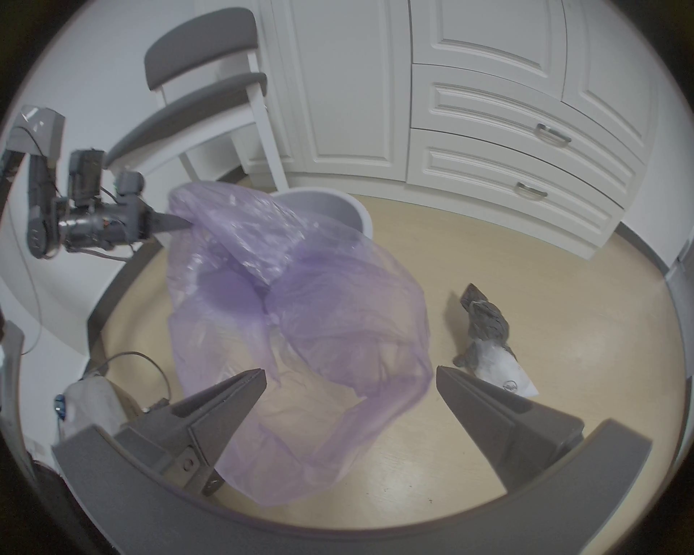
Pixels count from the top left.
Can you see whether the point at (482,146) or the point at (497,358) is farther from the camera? The point at (482,146)
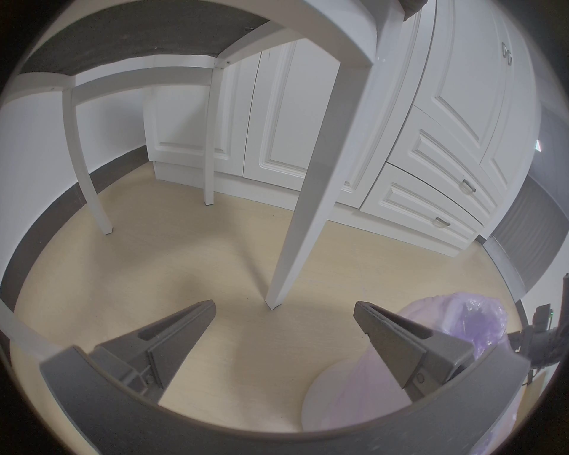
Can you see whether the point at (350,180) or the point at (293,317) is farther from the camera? The point at (350,180)
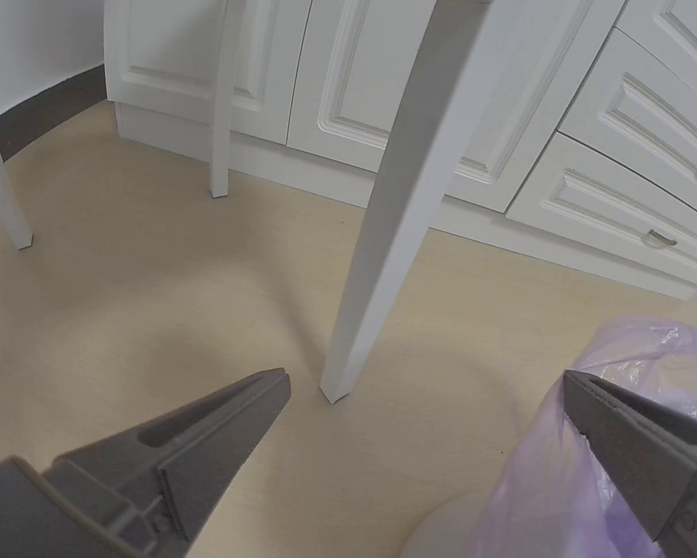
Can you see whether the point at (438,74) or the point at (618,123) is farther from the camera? The point at (618,123)
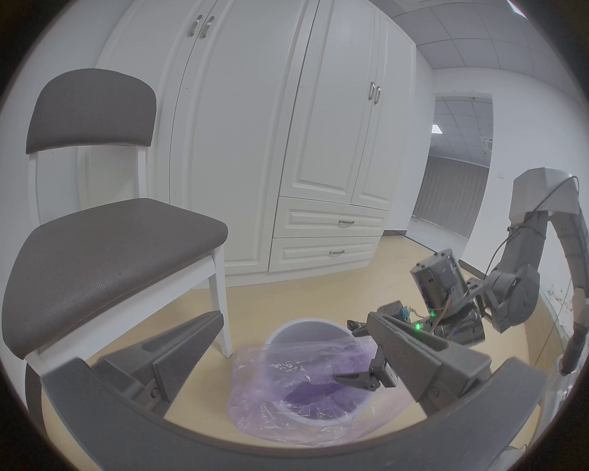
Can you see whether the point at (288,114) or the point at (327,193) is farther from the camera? The point at (327,193)
